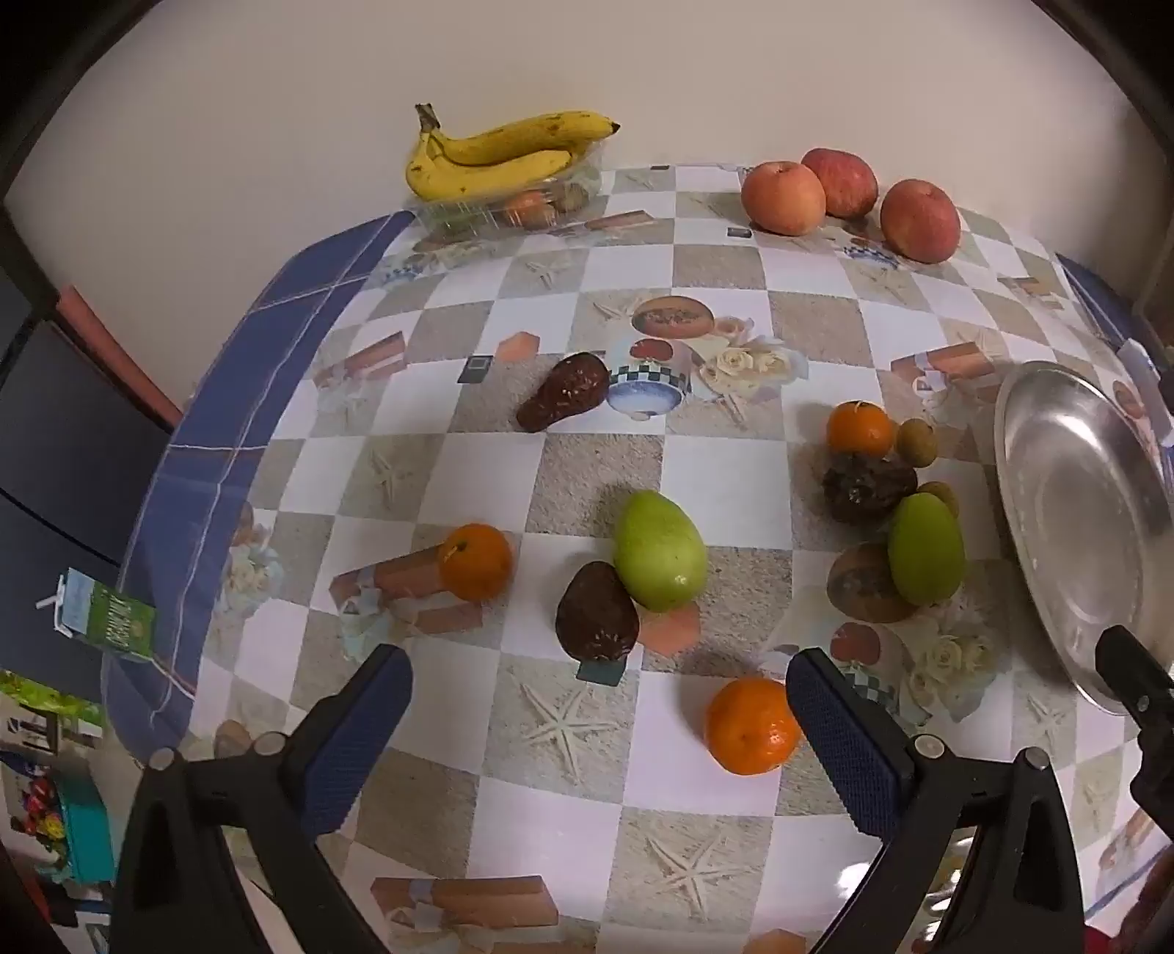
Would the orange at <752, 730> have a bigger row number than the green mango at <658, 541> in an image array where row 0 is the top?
yes

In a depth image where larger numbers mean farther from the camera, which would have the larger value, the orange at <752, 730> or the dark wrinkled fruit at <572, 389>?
the dark wrinkled fruit

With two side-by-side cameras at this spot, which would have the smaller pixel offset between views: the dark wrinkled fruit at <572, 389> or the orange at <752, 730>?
the dark wrinkled fruit

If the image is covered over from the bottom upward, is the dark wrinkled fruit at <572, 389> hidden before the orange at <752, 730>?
no

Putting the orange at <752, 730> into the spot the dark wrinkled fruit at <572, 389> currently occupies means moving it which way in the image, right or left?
left

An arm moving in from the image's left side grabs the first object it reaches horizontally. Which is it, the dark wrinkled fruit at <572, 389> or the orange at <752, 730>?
the dark wrinkled fruit

